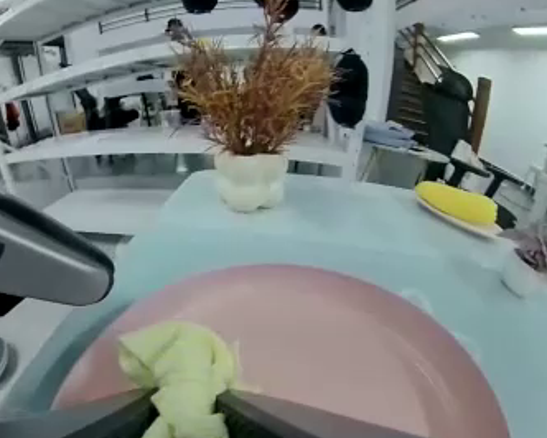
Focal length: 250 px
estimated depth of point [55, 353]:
11.5cm
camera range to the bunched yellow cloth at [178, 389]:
7.6cm
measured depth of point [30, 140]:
322.4cm
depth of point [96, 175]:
190.5cm
